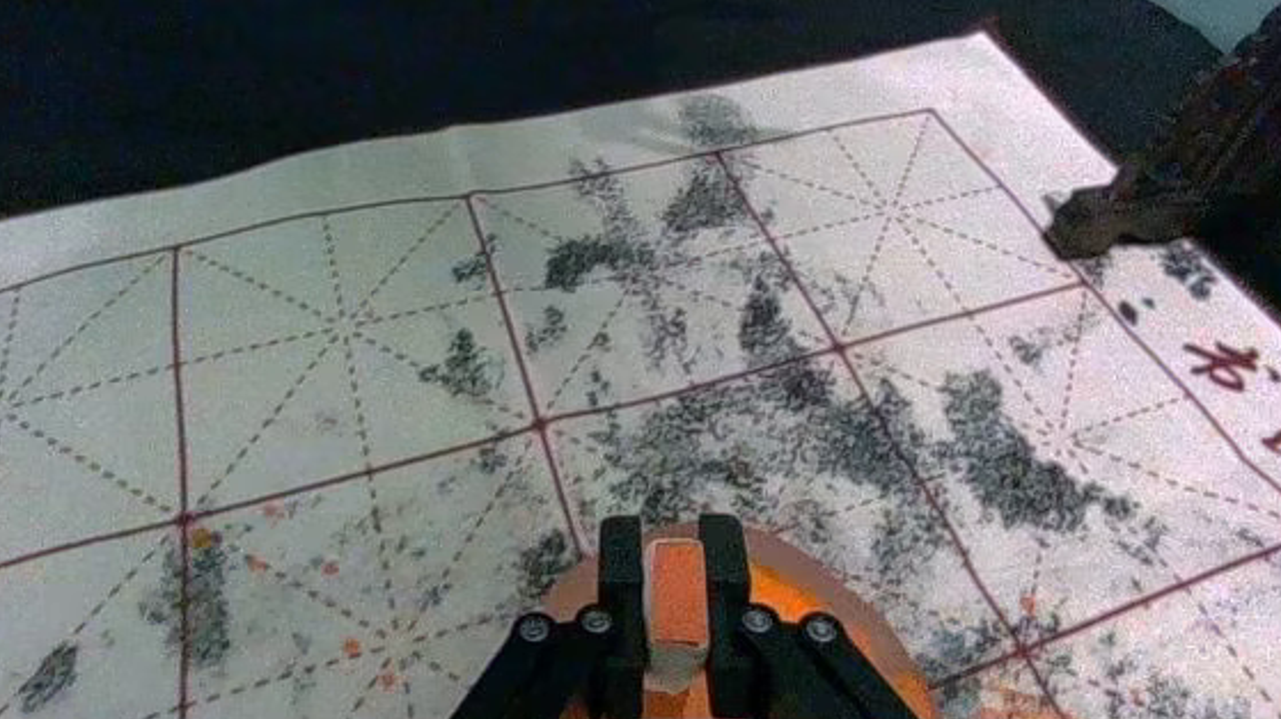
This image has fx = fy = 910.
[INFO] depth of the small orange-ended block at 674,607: 5.5 inches
